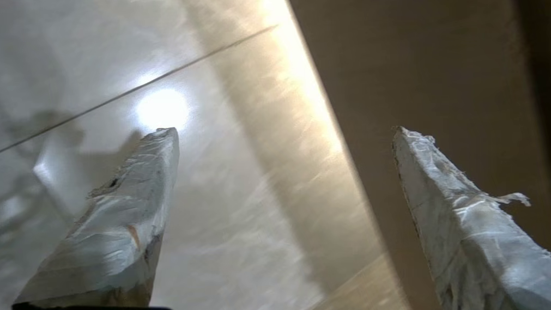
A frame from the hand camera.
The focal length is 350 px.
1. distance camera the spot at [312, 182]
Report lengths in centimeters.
about 74.2 centimeters
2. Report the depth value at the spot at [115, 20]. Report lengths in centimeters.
about 55.8 centimeters
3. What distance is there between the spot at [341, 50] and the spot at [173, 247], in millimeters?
about 445 millimeters
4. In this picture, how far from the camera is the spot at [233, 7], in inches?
about 25.2 inches
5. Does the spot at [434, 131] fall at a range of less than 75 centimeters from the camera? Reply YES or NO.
YES
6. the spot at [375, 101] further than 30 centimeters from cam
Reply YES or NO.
YES
